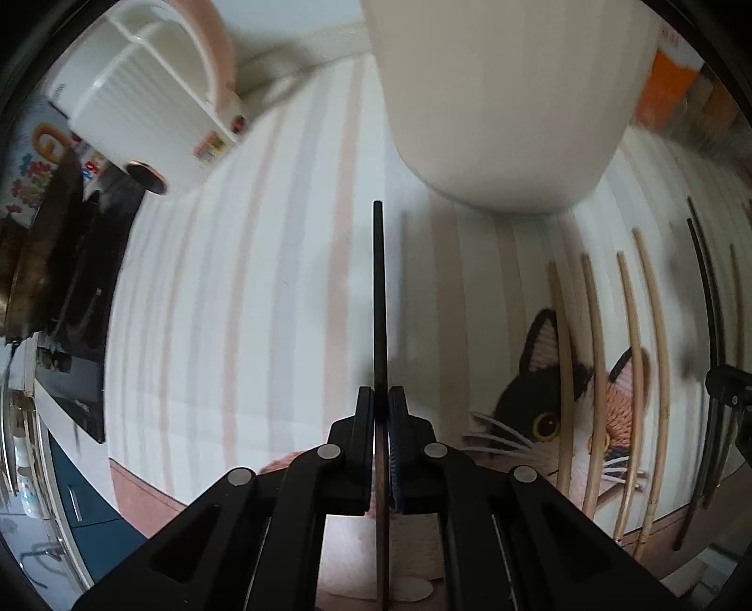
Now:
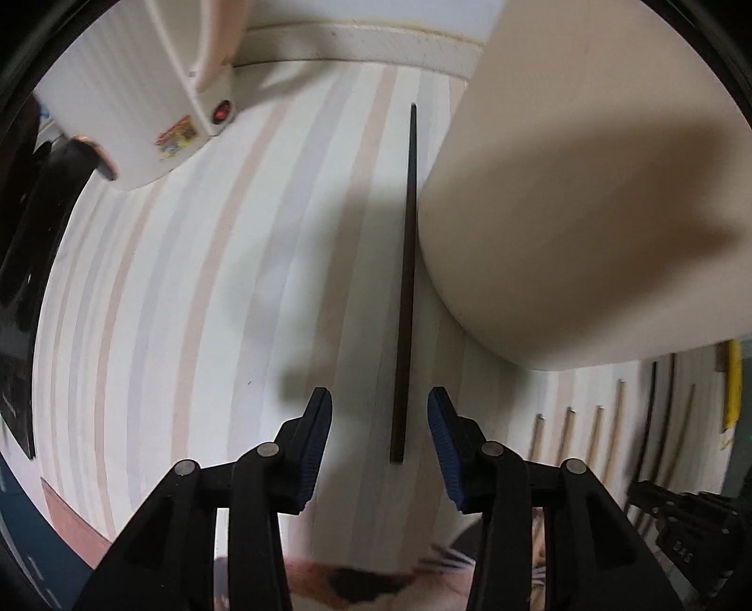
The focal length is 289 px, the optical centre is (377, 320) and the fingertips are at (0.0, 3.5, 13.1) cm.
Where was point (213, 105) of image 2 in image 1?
[230, 119]
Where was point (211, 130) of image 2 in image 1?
[234, 138]
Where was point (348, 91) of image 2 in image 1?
[330, 84]
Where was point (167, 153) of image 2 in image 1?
[204, 161]
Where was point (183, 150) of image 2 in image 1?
[216, 156]
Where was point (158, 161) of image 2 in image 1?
[199, 168]
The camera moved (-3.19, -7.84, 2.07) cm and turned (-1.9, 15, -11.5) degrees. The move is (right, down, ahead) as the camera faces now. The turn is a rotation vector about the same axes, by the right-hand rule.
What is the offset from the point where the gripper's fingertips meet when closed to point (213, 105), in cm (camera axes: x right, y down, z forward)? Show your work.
Same point in image 1: (230, 119)
Lens distortion: too large to triangulate
Depth by eye ~ 13.9 cm
Right of the camera ~ -11.8 cm
Down from the camera ~ -15.5 cm
Offset = (right, down, depth) - fingertips = (-11.8, -15.5, 13.9) - (0.0, 3.5, 13.1) = (-11.8, -19.0, 0.8) cm
Between the fingers? no
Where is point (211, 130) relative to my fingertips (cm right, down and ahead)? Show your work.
Same point in image 1: (234, 138)
Lens distortion: too large to triangulate
Depth by eye ~ 15.7 cm
Right of the camera ~ -12.6 cm
Down from the camera ~ -14.4 cm
Offset = (right, down, depth) - fingertips = (-12.6, -14.4, 15.7) - (0.0, 3.5, 13.1) = (-12.6, -17.9, 2.6) cm
Between the fingers? no
